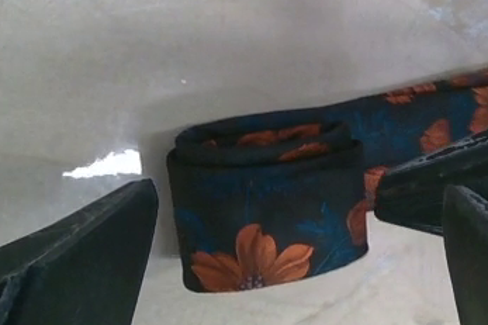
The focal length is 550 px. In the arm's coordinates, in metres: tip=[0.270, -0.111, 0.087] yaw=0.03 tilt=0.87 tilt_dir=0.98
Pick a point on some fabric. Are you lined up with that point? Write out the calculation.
Fabric: at (272, 189)
Going straight down, the gripper lands at: (220, 152)
Error right in the image ≈ 0.015 m
Error up in the image ≈ -0.013 m
Image right, in the arm's axes = (cos(yaw), sin(yaw)) = (cos(0.03), sin(0.03)) = (1.000, 0.030)
Image up, in the arm's axes = (-sin(yaw), cos(yaw)) = (-0.030, 1.000)
Move = error right × image right + error up × image up = 0.015 × (1.000, 0.030) + (-0.013) × (-0.030, 1.000) = (0.015, -0.013) m
Goal = tip + move = (0.270, -0.111) + (0.015, -0.013) = (0.285, -0.124) m
Length of the move = √(0.015² + (-0.013)²) = 0.01985 m
Lined up (within 0.02 m)? 0.01985 < 0.02, so yes
